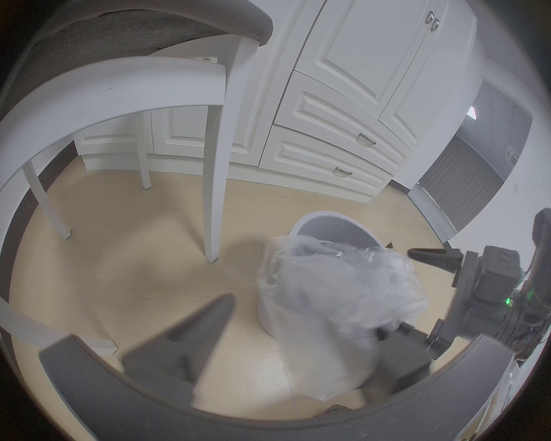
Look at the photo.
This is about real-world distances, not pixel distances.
need distance the point at column 253, row 174 to the point at column 271, row 174
Roughly is fine. Answer: 7 cm.
The point at column 271, row 174 — depth? Roughly is fine. Answer: 62 cm.
Camera-wise, the point at column 405, row 239 or the point at column 253, row 174, which is closer? Answer: The point at column 253, row 174.
Find the depth of the point at column 309, row 155. Roughly is fine. Answer: 57 cm.
Need the farther of the point at column 165, row 216 and the point at column 339, row 146 from the camera. Answer: The point at column 339, row 146.
camera to the point at column 162, row 141 distance pls
Roughly is fine. Answer: 40 cm.
How far apart, point to point, are the point at column 405, row 239 and the point at column 309, row 155? Roughly is fine. Answer: 93 cm.
